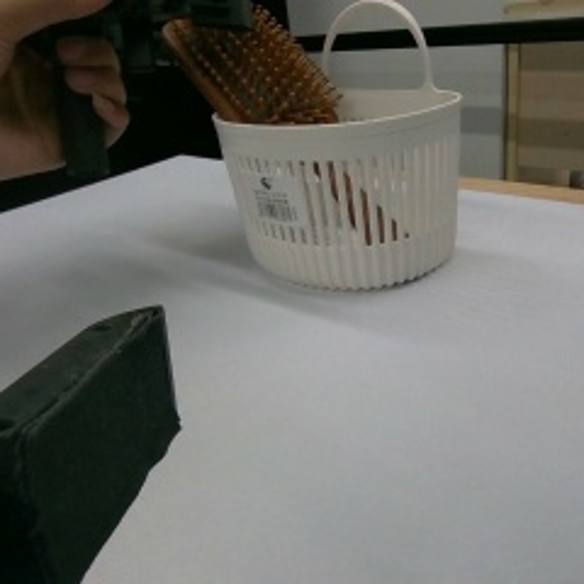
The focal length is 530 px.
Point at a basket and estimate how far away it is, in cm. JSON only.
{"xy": [344, 188], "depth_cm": 28.8}
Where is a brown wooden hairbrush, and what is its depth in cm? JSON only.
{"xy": [251, 71], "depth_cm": 33.4}
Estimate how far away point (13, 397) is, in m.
0.06
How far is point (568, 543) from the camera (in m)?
0.17
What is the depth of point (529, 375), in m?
0.24
